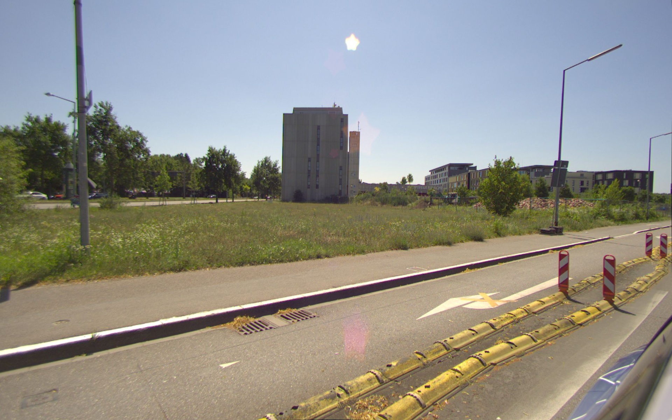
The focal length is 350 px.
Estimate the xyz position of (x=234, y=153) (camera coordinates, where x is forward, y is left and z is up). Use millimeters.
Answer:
(75456, 21126, 11058)

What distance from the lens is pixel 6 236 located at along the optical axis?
8550 mm

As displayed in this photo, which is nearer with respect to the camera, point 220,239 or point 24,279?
point 24,279

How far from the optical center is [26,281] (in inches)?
214

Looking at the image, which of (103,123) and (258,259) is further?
(103,123)

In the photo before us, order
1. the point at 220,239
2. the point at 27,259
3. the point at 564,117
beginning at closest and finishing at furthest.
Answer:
1. the point at 27,259
2. the point at 220,239
3. the point at 564,117

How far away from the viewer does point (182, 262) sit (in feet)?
21.9

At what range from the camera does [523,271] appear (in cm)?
804

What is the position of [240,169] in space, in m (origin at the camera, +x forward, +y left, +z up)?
(75.59, 19.74, 7.67)

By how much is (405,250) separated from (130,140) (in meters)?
36.3

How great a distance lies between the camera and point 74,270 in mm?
5987

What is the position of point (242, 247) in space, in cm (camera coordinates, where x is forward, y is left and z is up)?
(785, 201, -90)

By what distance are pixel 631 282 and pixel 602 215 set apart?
1017 inches

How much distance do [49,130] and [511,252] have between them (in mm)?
69188

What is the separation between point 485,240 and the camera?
12.8m

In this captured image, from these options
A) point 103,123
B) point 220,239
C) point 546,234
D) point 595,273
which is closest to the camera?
point 595,273

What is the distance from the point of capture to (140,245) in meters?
7.31

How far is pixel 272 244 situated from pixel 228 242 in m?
1.71

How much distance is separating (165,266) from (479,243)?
977 centimetres

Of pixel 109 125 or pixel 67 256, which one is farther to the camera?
pixel 109 125

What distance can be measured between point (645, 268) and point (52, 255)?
42.1ft

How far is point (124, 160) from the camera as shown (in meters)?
35.8

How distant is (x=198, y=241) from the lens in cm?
913
